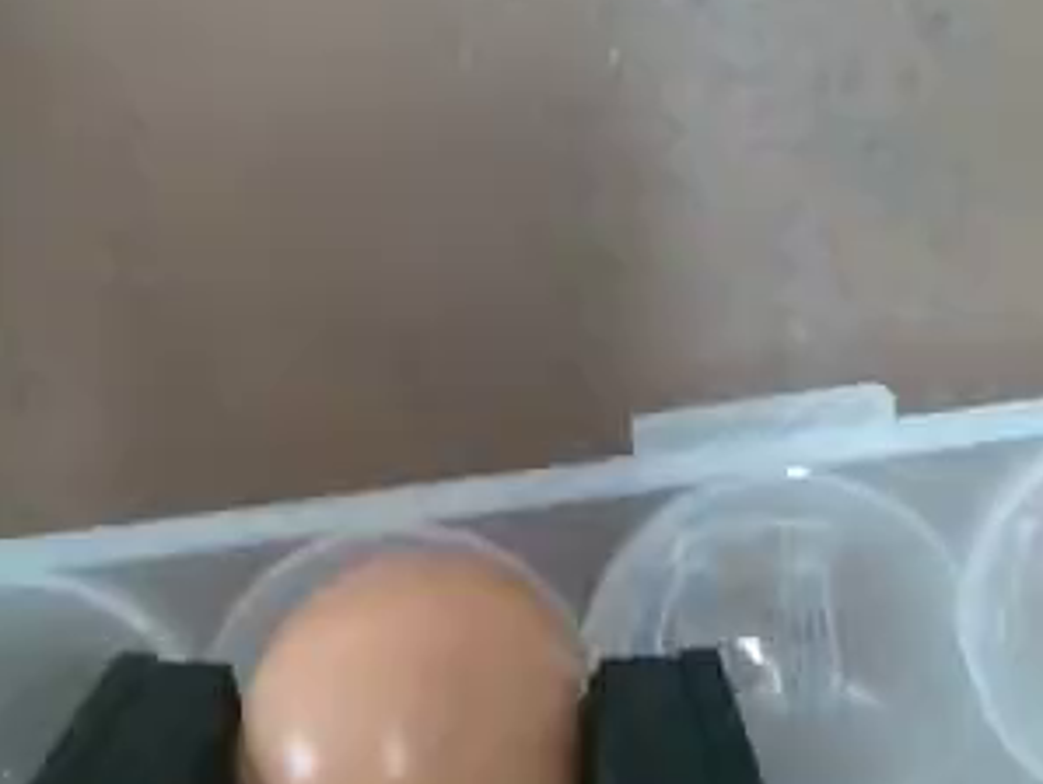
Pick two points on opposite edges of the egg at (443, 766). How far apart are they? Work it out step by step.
Actual size: about 3.1 cm
Edges: (243, 766), (572, 766)
Apparent size = 572 - 243 = 329 px
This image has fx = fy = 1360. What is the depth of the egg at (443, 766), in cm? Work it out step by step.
Depth = focal length * actual size / apparent size = 1360 * 3.1 / 329 = 12.8 cm
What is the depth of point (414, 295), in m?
0.190
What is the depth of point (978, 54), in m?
0.187
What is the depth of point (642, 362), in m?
0.191
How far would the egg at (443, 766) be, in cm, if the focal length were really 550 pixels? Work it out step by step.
Depth = focal length * actual size / apparent size = 550 * 3.1 / 329 = 5.2 cm
